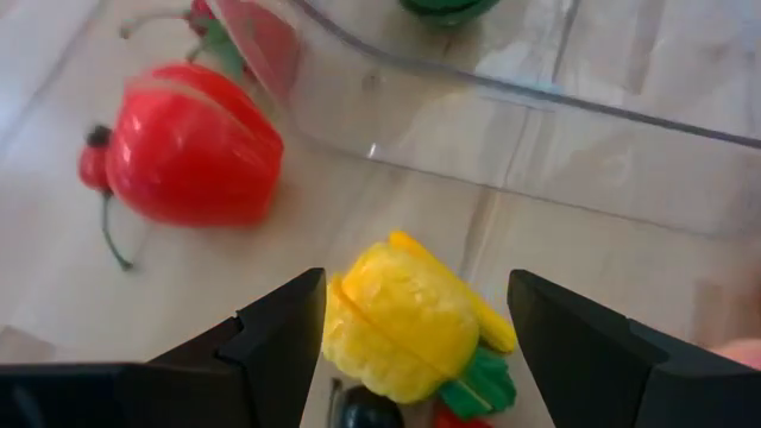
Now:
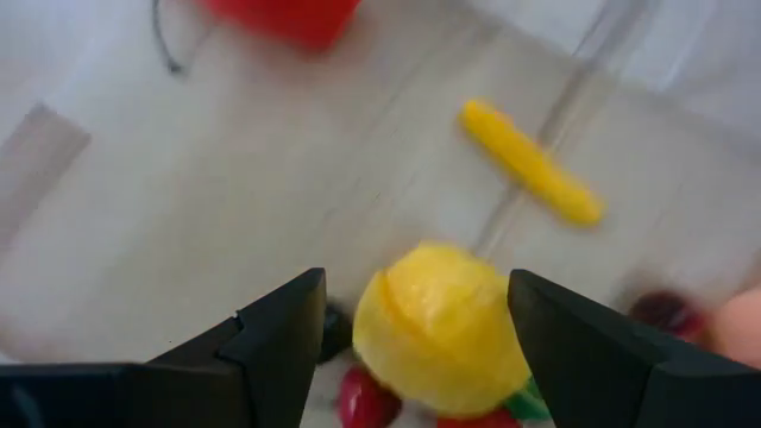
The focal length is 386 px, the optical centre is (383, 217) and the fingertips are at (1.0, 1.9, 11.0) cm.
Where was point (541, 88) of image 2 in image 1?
[454, 211]
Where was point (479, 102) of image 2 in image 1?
[403, 231]
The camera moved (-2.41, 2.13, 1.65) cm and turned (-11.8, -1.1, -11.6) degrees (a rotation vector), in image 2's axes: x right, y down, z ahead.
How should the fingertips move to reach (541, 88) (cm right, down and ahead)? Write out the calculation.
Match in image 1: (454, 211)
Lens distortion: small
Corrected for the turn = (454, 211) rotated by (11.8, 1.1, 11.6) degrees = (471, 146)
Disparity in x = 471 - 541 = -70 px
Pixels from centre = 471 - 383 = 88 px
Depth = (focal length * move right - pixels from centre * move ahead) / disparity = (386 * (-2.41) - 88 * 1.65) / (-70) = (-930.26 - 145.2) / (-70) = -1075.46 / (-70) = 15.4 cm
Right of the camera = (x - centre x) * depth / focal length = (541 - 383) * 15.4 / 386 = 6.3 cm
Down from the camera = (y - centre y) * depth / focal length = (88 - 217) * 15.4 / 386 = -5.1 cm
From the fingertips = (right, down, depth) - fingertips = (6.3, -5.1, 15.4) - (1.0, 1.9, 11.0) = (5.3, -7.0, 4.4) cm
If I closed now, would that point be between the fingertips? no
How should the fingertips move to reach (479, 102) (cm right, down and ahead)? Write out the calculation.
Match in image 1: (403, 231)
Lens distortion: small
Corrected for the turn = (403, 231) rotated by (11.8, 1.1, 11.6) degrees = (416, 156)
Disparity in x = 416 - 479 = -63 px
Pixels from centre = 416 - 383 = 33 px
Depth = (focal length * move right - pixels from centre * move ahead) / disparity = (386 * (-2.41) - 33 * 1.65) / (-63) = (-930.26 - 54.45) / (-63) = -984.71 / (-63) = 15.6 cm
Right of the camera = (x - centre x) * depth / focal length = (479 - 383) * 15.6 / 386 = 3.9 cm
Down from the camera = (y - centre y) * depth / focal length = (102 - 217) * 15.6 / 386 = -4.6 cm
From the fingertips = (right, down, depth) - fingertips = (3.9, -4.6, 15.6) - (1.0, 1.9, 11.0) = (2.9, -6.5, 4.6) cm
If I closed now, would that point be between the fingertips? no
